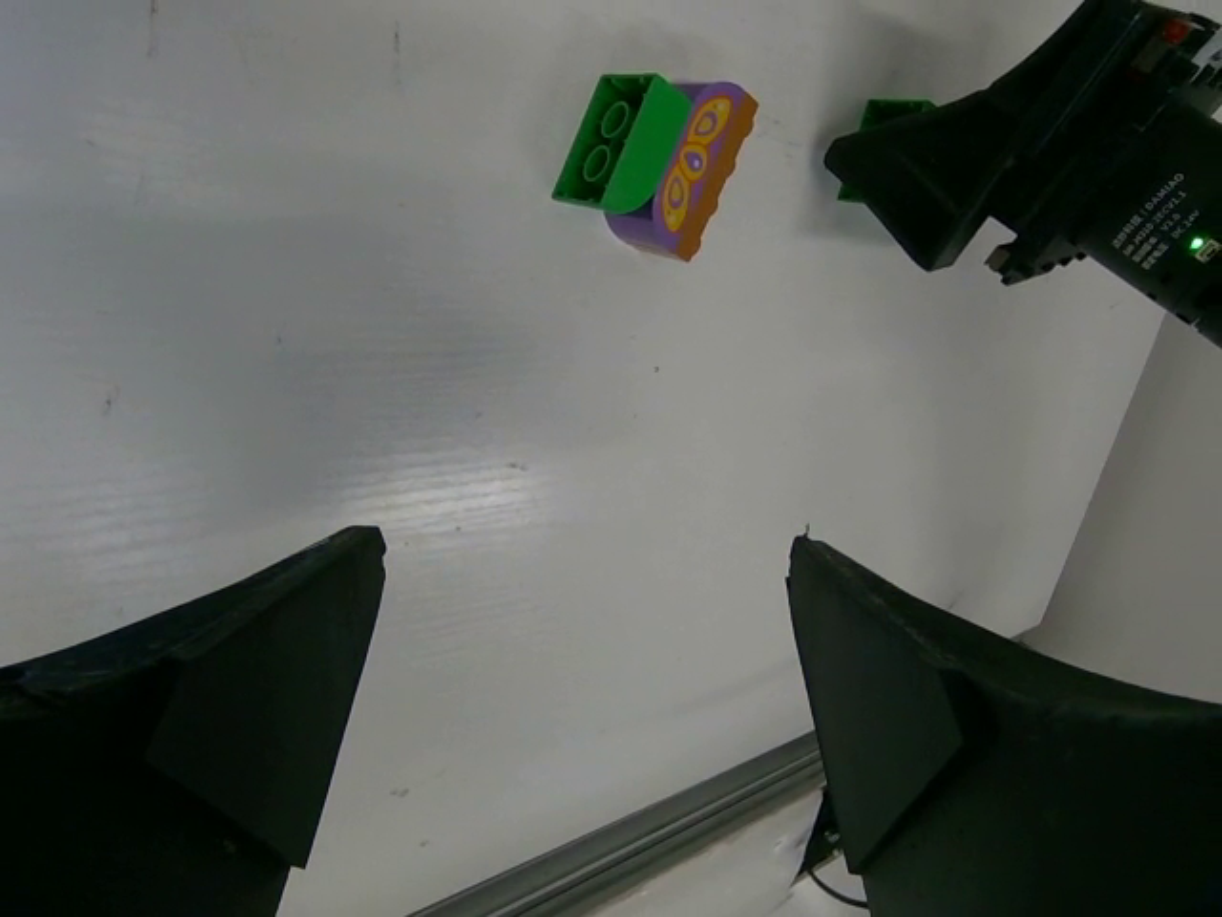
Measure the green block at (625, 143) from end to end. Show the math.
True size ≈ 4.8 cm
Edge pixels: (599, 208), (653, 76)
Size in pixels = √((653 - 599)² + (208 - 76)²) = 143 px
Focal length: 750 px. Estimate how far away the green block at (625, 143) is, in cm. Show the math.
Distance from the camera = focal length · true size / size in pixels = 750 · 4.8 / 143 = 25.2 cm
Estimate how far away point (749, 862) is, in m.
0.57
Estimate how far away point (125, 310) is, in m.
0.21
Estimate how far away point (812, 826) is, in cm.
60.8
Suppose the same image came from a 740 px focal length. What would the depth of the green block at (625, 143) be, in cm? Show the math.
Distance from the camera = focal length · true size / size in pixels = 740 · 4.8 / 143 = 24.8 cm
